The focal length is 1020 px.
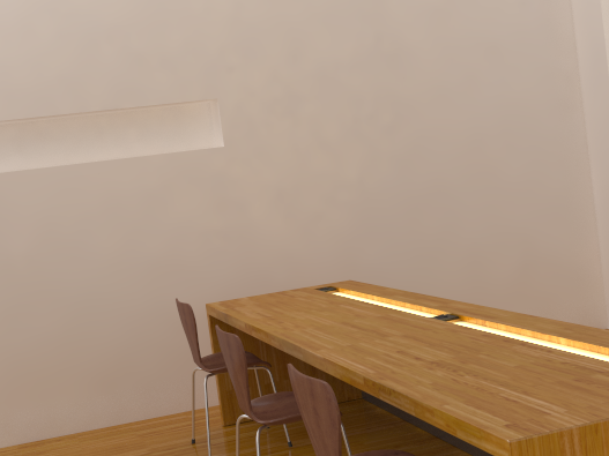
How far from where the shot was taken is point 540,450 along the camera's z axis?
2021 millimetres

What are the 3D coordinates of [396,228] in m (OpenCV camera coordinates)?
(0.53, 0.00, 5.84)

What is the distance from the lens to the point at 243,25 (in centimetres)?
557

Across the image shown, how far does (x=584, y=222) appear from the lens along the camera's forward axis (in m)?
6.18

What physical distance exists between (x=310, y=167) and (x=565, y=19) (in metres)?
1.85

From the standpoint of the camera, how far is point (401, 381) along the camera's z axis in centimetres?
268

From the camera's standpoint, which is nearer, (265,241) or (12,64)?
(12,64)

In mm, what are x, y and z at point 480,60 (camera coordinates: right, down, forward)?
(1029, -981, 5966)

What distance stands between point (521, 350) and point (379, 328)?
80cm

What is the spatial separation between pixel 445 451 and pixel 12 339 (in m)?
2.38

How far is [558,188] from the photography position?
6.12 meters

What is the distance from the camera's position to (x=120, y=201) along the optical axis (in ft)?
17.7

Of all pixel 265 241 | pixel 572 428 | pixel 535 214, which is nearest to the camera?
pixel 572 428

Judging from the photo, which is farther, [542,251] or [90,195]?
[542,251]

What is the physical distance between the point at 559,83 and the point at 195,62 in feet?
7.23

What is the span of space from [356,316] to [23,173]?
7.18ft

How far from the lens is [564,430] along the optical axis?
204 cm

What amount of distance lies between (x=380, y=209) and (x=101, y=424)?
75.5 inches

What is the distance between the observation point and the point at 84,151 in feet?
18.2

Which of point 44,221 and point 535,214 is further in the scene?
point 535,214

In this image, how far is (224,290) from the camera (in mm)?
5563

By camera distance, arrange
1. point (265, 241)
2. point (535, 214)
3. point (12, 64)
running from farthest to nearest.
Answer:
point (535, 214)
point (265, 241)
point (12, 64)

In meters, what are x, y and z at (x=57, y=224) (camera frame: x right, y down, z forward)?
(-1.27, -0.02, 5.32)
